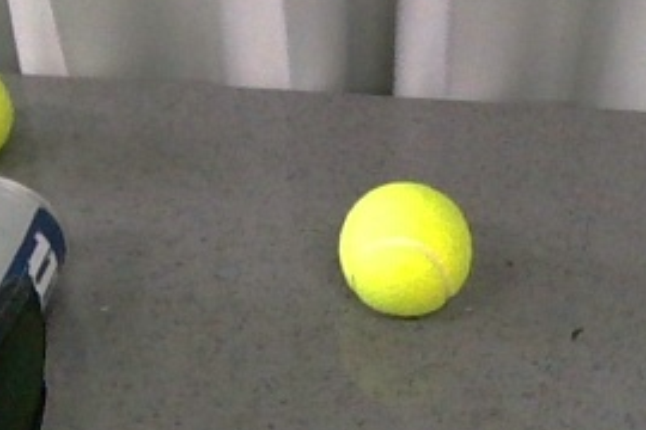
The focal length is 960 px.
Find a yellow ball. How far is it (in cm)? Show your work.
Location: (407, 249)
Edges: (406, 182), (406, 316)
Size in pixels = 316 - 182 = 134 px
Real size ≈ 6.7 cm
Depth = focal length × real size / size in pixels = 960 × 6.7 / 134 = 48.0 cm
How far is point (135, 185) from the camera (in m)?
0.598
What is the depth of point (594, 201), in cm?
58.5
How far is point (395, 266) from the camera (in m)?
0.463
